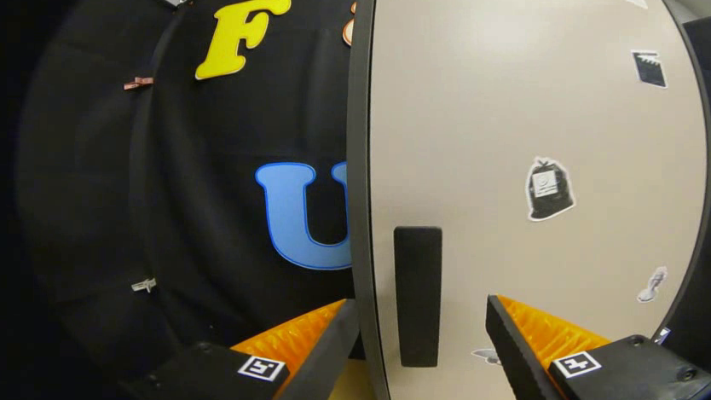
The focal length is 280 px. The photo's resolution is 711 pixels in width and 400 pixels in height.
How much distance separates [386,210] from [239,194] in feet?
1.786

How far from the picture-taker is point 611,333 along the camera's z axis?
0.162 meters

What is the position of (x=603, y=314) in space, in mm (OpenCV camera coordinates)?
(219, 133, 163)

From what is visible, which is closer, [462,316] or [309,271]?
[462,316]

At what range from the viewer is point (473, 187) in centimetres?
17.9

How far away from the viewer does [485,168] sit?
17.4 cm

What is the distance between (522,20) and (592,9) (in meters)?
0.084

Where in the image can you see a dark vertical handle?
(417, 296)

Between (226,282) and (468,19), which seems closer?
(468,19)

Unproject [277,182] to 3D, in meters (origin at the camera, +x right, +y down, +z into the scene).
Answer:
(-0.182, -0.042, 0.629)

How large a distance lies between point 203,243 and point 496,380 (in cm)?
72.7

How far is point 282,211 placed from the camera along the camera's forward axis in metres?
0.638

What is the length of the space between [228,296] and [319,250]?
1.147ft

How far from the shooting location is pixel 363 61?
186 mm

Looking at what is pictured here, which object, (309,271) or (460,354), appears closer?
(460,354)

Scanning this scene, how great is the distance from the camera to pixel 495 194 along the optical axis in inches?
6.89

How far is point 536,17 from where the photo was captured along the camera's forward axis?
139mm

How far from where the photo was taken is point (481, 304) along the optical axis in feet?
0.630
